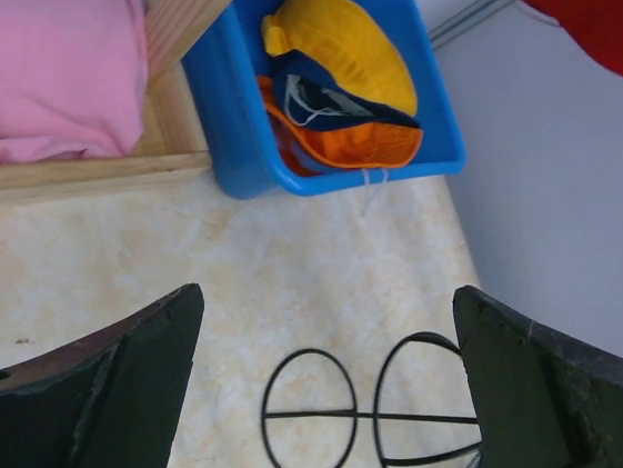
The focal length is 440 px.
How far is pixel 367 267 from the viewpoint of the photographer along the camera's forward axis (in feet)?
2.035

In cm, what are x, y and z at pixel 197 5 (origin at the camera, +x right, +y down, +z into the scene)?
(-8.9, -17.9, 34.1)

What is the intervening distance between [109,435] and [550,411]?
8.8cm

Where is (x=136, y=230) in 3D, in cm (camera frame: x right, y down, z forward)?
(-16.3, -0.3, 40.8)

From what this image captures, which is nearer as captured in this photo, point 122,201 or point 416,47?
point 122,201

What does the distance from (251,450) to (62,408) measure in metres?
0.402

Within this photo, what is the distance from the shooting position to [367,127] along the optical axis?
0.540 m

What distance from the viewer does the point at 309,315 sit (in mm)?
525

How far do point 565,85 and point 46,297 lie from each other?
2.643ft

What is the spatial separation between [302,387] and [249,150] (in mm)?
269

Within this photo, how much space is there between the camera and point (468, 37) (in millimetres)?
817

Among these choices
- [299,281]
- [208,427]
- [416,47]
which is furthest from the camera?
[416,47]

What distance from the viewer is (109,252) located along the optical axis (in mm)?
388

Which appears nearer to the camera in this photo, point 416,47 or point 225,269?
point 225,269

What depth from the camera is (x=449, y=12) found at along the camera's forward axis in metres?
0.806

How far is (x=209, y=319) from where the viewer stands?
435mm

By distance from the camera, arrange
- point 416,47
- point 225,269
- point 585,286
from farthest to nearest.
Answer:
1. point 585,286
2. point 416,47
3. point 225,269

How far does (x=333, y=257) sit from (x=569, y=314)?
511 millimetres

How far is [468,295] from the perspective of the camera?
133 millimetres

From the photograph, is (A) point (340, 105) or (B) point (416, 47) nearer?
(A) point (340, 105)

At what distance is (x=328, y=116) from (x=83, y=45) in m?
0.274

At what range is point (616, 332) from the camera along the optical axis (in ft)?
2.425

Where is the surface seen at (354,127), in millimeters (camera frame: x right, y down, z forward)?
(54, -132, 537)
